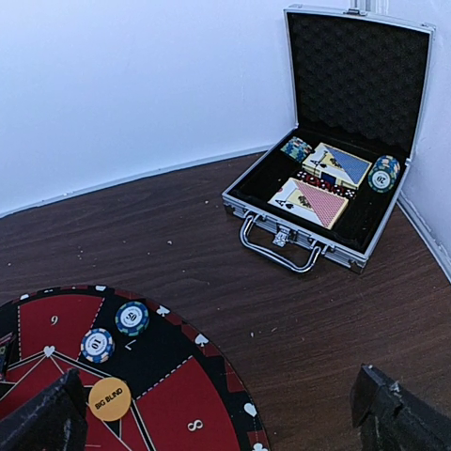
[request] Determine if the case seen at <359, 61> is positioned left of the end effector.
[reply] No
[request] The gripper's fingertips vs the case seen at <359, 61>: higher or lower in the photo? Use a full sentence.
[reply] The gripper's fingertips are lower in the photo.
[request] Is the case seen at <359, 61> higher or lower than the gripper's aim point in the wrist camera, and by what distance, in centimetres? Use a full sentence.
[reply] Measured in the wrist cam image, the case seen at <359, 61>'s vertical distance from the end effector's aim line is 14.1 cm up.
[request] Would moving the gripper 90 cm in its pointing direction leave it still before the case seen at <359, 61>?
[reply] No
